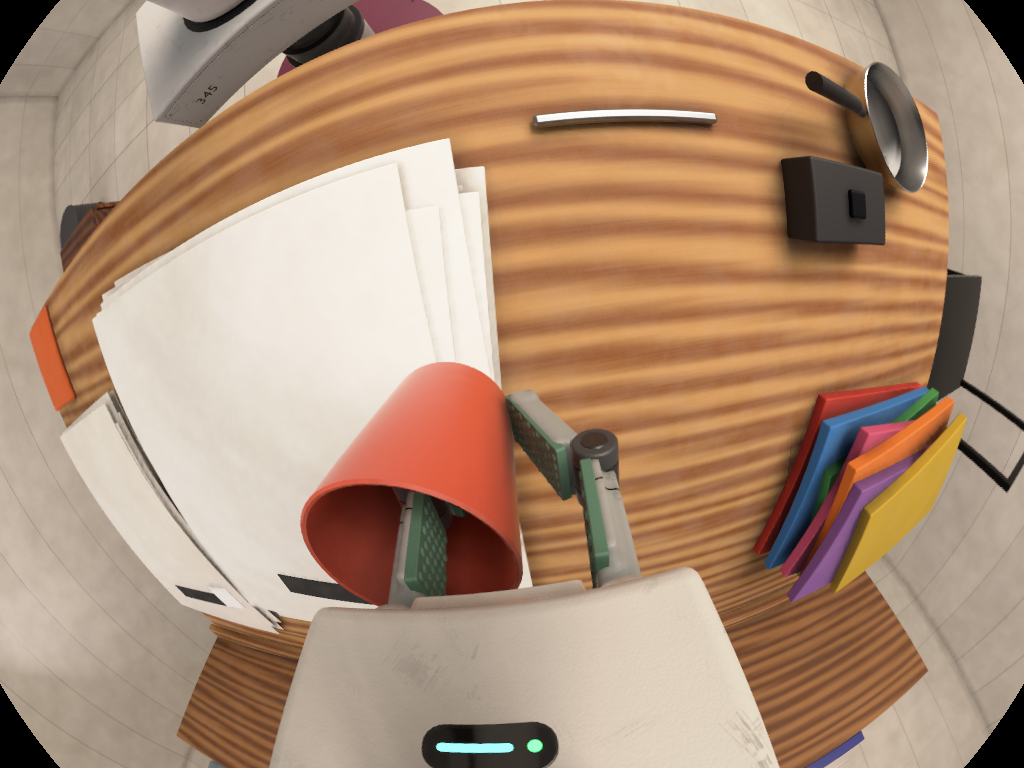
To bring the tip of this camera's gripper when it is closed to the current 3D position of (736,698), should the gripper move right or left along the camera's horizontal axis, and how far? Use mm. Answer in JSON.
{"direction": "right", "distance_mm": 34}

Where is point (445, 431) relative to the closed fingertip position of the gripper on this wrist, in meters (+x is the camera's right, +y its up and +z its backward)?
(-0.017, 0.005, 0.051)

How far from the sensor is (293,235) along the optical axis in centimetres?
25.8

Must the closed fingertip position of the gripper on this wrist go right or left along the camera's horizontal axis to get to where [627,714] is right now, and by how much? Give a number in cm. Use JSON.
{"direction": "right", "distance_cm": 1.9}

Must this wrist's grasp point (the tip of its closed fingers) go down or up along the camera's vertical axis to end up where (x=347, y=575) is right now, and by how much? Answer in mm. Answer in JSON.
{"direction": "down", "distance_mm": 50}

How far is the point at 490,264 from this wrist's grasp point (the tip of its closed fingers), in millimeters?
193

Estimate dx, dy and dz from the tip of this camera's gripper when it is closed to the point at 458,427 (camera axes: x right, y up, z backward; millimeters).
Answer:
(-14, 6, 46)

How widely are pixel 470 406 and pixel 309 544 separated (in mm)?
74

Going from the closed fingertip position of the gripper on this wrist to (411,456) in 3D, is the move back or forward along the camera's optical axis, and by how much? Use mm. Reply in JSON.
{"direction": "back", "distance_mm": 67}

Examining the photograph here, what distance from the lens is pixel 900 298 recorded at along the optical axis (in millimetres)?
308

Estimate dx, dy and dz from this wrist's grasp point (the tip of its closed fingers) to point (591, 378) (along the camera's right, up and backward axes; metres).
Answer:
(0.083, 0.025, -0.198)

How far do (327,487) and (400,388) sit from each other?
0.07 metres

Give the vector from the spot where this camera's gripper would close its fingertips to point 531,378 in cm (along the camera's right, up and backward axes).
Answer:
(2.2, 2.5, -19.7)

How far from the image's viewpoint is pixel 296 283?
0.909ft

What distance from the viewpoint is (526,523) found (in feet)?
1.44

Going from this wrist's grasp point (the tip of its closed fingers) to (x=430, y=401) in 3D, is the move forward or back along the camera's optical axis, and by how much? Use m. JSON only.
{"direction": "back", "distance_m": 0.035}

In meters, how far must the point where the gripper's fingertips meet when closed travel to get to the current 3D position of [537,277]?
0.20

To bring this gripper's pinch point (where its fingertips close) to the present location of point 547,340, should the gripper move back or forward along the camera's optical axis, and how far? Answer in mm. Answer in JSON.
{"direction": "forward", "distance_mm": 180}

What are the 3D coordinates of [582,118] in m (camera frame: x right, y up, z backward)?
(0.060, 0.224, -0.241)

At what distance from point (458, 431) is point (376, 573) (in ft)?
0.22
